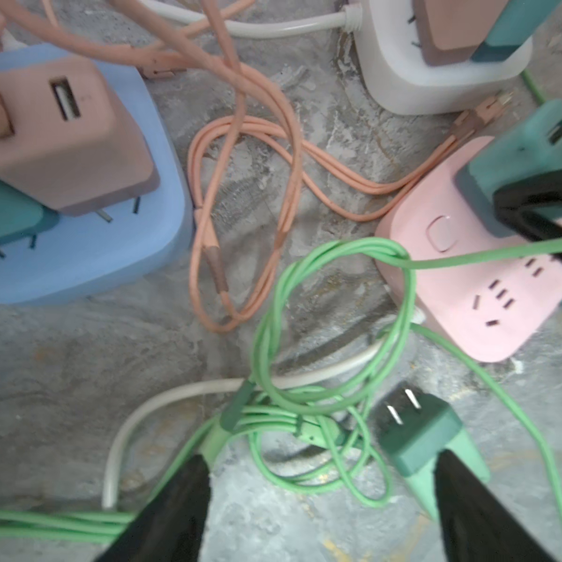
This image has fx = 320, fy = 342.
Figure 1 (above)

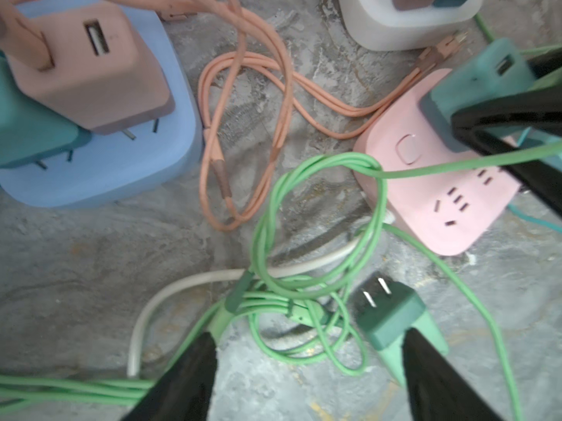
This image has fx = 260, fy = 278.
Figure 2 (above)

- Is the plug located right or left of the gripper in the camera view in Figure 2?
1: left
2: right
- 2: right
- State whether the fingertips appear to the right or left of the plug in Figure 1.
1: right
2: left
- 2: left
